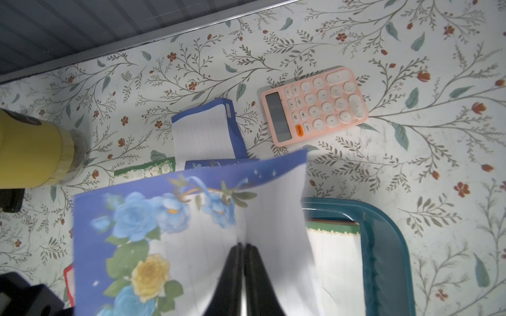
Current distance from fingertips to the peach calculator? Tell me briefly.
22.8 cm.
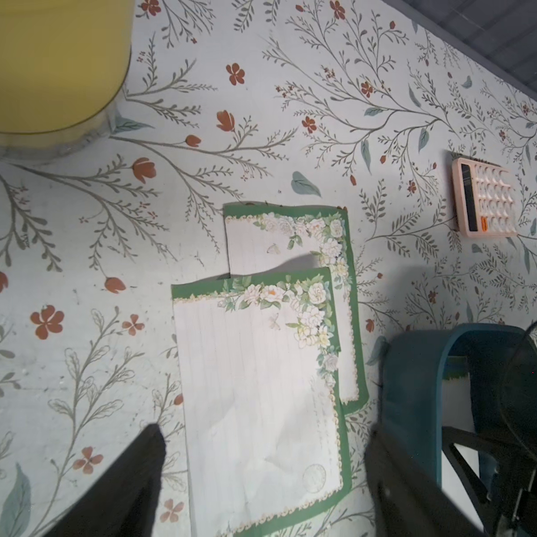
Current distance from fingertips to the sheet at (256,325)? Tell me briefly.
13.3 cm.
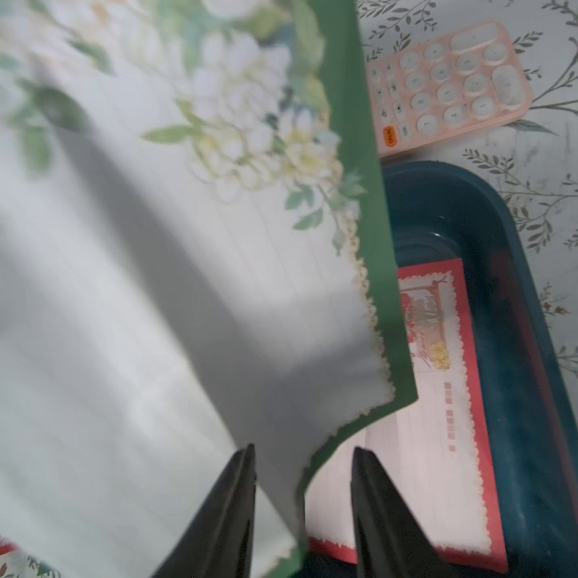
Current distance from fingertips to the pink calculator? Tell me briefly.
26.8 cm.
